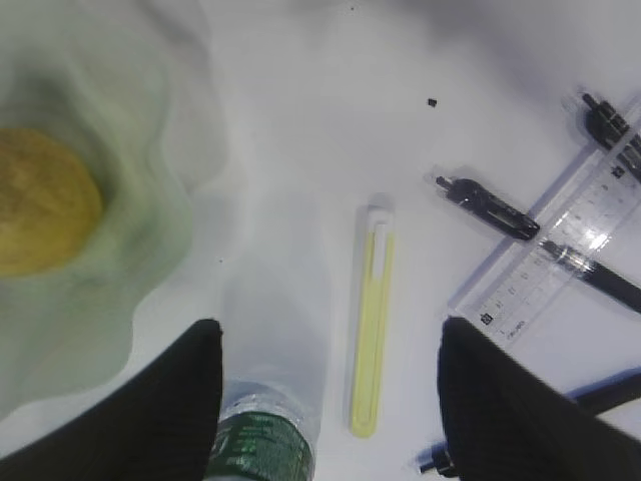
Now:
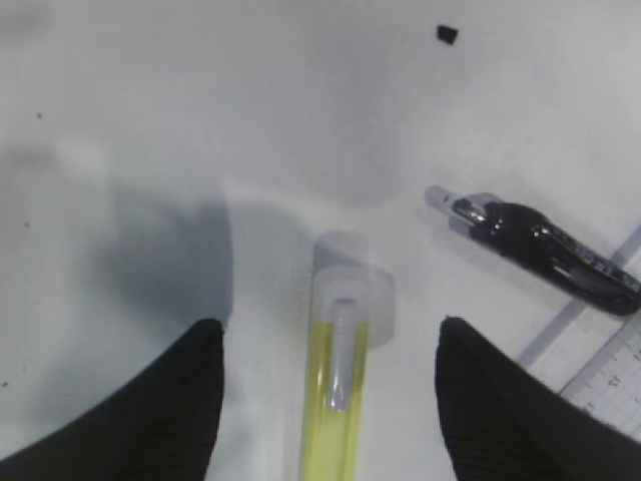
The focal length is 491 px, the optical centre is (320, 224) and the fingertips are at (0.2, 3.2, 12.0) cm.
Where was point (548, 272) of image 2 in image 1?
[487, 217]
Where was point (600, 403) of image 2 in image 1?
[518, 288]
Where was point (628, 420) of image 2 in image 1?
[533, 307]
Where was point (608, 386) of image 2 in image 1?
[521, 278]
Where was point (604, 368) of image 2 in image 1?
[518, 267]
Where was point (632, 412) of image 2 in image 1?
[536, 299]
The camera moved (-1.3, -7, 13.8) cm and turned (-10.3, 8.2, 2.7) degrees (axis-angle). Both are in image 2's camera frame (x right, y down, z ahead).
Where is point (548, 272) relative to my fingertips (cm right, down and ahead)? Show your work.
Match in image 1: (487, 217)
Lens distortion: small
Without the rotation = (487, 217) rotated by (10.3, -8.2, -2.7) degrees = (412, 123)
Parallax in y = 123 - 272 = -149 px
Pixels from centre = 123 - 224 = -101 px
Depth = (focal length * move down - pixels from centre * move ahead) / parallax = (491 * (-7) - (-101) * 13.8) / (-149) = (-3437 - (-1393.8)) / (-149) = -2043.2 / (-149) = 13.7 cm
Right of the camera = (x - centre x) * depth / focal length = (548 - 320) * 13.7 / 491 = 6.4 cm
Down from the camera = (y - centre y) * depth / focal length = (272 - 224) * 13.7 / 491 = 1.3 cm
From the fingertips = (right, down, depth) - fingertips = (6.4, 1.3, 13.7) - (0.2, 3.2, 12.0) = (6.2, -1.9, 1.7) cm
Would closing now pinch that exact spot? no
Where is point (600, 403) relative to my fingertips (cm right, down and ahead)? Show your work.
Match in image 1: (518, 288)
Lens distortion: small
Without the rotation = (518, 288) rotated by (10.3, -8.2, -2.7) degrees = (440, 191)
Parallax in y = 191 - 403 = -212 px
Pixels from centre = 191 - 224 = -33 px
Depth = (focal length * move down - pixels from centre * move ahead) / parallax = (491 * (-7) - (-33) * 13.8) / (-212) = (-3437 - (-455.4)) / (-212) = -2981.6 / (-212) = 14.1 cm
Right of the camera = (x - centre x) * depth / focal length = (600 - 320) * 14.1 / 491 = 8.0 cm
Down from the camera = (y - centre y) * depth / focal length = (403 - 224) * 14.1 / 491 = 5.1 cm
From the fingertips = (right, down, depth) - fingertips = (8.0, 5.1, 14.1) - (0.2, 3.2, 12.0) = (7.8, 1.9, 2.1) cm
Would closing now pinch that exact spot? no
